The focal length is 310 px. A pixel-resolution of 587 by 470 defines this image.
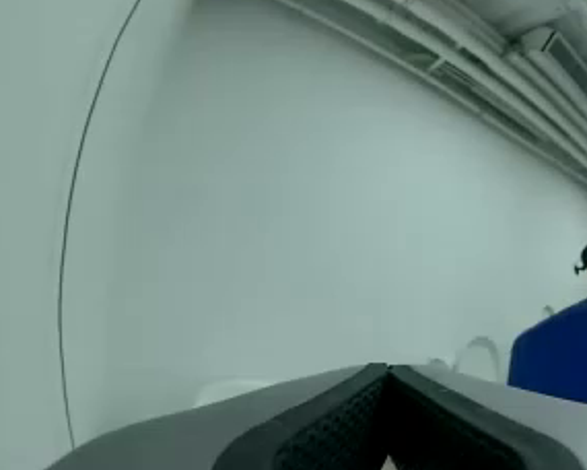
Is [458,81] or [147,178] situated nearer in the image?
[147,178]

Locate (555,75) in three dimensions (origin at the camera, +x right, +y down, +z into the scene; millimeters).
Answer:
(1833, -1182, 1562)

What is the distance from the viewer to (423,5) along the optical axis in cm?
130.4

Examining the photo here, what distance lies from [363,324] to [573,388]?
1.66 meters

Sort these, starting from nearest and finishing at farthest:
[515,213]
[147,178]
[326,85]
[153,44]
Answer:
[153,44]
[147,178]
[326,85]
[515,213]

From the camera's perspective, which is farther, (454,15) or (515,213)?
(515,213)

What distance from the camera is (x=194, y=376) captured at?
1.40m

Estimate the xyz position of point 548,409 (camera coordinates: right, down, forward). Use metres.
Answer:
(0.067, 0.051, 0.061)

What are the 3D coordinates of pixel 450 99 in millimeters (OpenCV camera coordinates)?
(1154, -1045, 2032)

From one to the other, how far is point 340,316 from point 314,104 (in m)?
1.18

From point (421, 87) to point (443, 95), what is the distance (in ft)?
0.77

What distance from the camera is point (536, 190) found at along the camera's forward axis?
7.786 feet

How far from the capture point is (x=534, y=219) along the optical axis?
232.6 cm

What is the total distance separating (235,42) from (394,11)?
2.949ft

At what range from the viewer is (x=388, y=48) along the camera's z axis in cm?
177.4

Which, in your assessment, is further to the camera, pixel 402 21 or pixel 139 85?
pixel 402 21

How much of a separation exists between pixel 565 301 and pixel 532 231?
107.7 centimetres

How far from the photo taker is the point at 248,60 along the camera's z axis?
153.7 centimetres

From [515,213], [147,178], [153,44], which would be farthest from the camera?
[515,213]

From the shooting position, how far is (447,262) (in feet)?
6.31

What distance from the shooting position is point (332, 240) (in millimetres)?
1659

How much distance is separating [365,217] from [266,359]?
3.021 ft

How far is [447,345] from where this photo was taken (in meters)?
1.89
